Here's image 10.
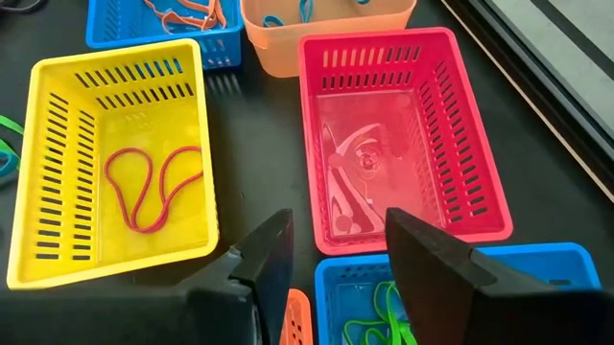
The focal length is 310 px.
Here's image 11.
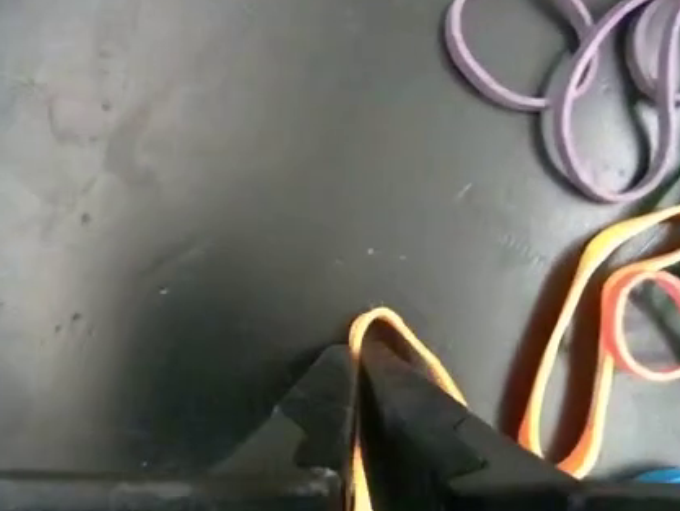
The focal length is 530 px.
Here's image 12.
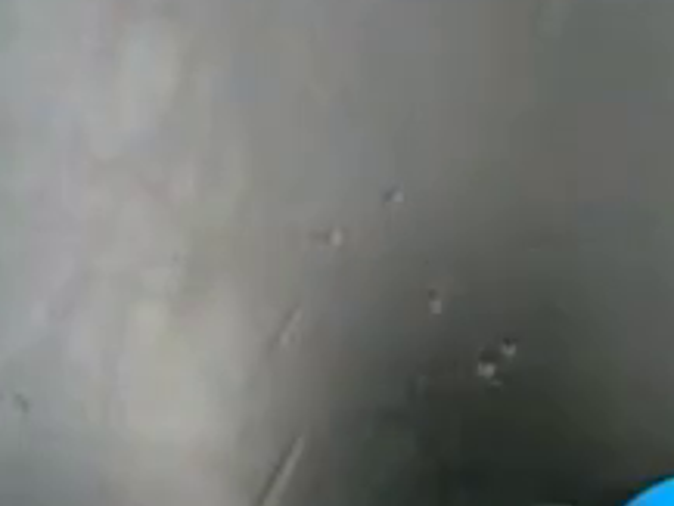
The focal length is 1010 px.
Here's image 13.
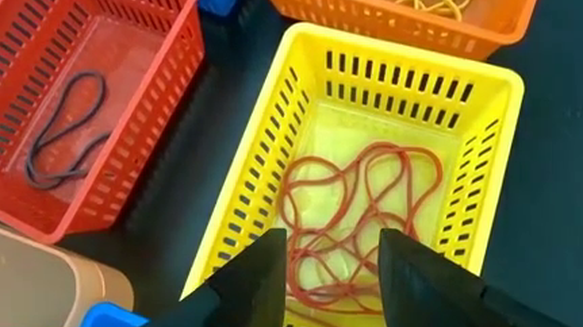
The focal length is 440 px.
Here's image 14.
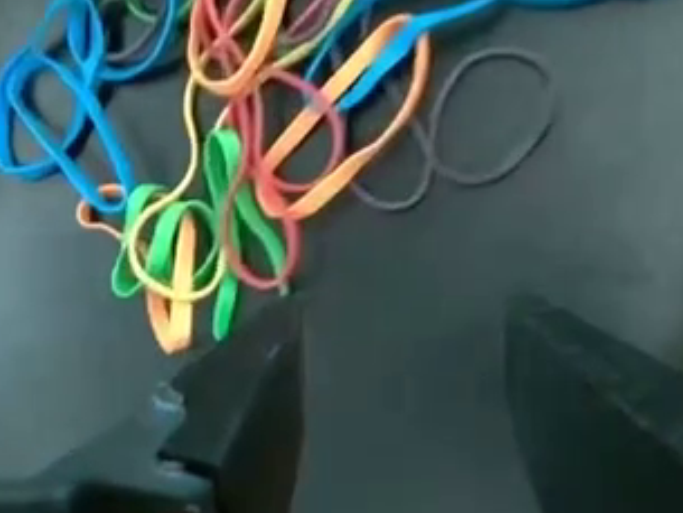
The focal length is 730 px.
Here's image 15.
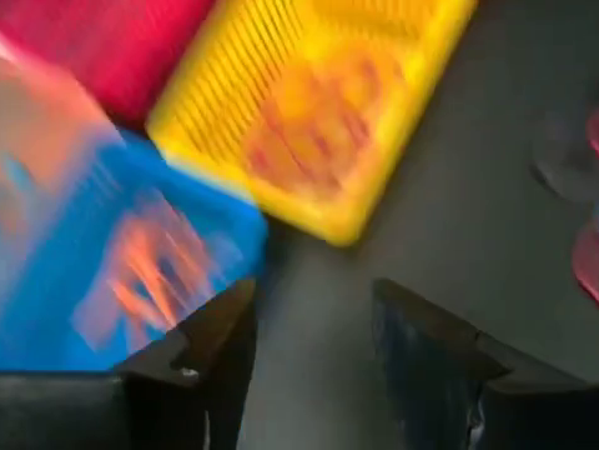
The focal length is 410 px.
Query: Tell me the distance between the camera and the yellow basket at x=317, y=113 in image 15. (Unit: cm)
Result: Approximately 26.1 cm.
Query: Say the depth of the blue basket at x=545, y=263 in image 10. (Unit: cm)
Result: Around 18.4 cm.
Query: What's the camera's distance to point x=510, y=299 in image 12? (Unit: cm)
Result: The depth is 10.2 cm.
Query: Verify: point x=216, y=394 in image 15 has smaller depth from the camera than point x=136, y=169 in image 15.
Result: yep
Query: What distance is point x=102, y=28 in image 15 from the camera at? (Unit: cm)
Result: I'd say 31.3 cm.
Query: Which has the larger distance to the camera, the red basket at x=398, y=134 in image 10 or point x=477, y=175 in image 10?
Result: It's the red basket at x=398, y=134 in image 10.
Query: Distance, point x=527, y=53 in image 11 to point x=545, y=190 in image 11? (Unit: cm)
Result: Straight line: 3.2 cm.
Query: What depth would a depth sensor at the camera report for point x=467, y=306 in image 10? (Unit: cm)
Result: I'd say 6.0 cm.
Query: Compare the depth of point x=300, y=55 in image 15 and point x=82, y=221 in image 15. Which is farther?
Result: I'd go with point x=300, y=55 in image 15.
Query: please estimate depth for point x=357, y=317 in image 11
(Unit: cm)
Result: Around 11.0 cm.
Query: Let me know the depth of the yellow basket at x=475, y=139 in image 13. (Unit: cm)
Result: Looks like 21.9 cm.
